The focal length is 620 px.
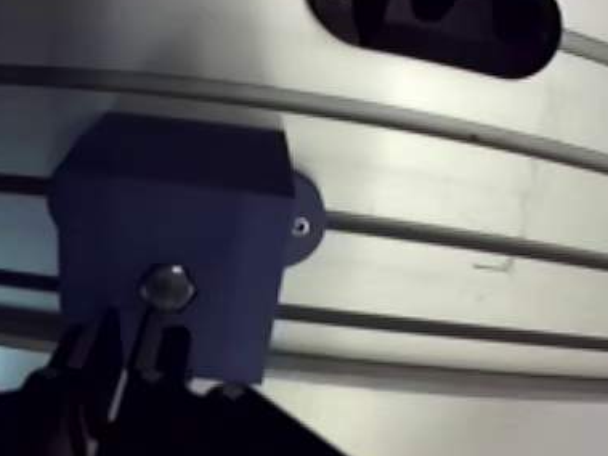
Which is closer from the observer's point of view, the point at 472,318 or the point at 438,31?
the point at 438,31

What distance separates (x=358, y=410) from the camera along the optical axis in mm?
305

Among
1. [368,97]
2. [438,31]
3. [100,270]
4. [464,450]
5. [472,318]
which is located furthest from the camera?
[464,450]

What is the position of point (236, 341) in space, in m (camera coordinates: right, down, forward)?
(-0.023, 0.039, 0.207)

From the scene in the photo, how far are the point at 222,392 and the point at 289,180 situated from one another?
0.294ft

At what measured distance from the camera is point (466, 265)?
0.284m

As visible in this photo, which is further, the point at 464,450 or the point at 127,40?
the point at 464,450

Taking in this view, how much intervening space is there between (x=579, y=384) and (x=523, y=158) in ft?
0.483

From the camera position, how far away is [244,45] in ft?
0.765

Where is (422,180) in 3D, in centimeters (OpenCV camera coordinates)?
(5.2, -2.1, 26.4)

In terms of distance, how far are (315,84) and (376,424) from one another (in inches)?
6.98

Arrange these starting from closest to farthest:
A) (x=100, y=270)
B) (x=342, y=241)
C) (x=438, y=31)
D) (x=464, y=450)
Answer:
(x=100, y=270) → (x=438, y=31) → (x=342, y=241) → (x=464, y=450)

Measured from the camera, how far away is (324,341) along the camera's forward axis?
0.299 meters

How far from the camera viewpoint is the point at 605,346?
318 millimetres

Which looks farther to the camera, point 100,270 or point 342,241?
point 342,241

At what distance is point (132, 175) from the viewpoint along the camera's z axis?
7.17 inches

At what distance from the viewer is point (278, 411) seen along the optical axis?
119mm

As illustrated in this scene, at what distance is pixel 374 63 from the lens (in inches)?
9.47

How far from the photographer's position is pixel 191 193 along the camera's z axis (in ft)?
0.606

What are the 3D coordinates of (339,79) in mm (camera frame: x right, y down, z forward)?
(15, -59, 242)

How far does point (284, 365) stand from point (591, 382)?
0.183m

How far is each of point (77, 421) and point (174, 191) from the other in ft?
0.272

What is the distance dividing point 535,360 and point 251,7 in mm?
232
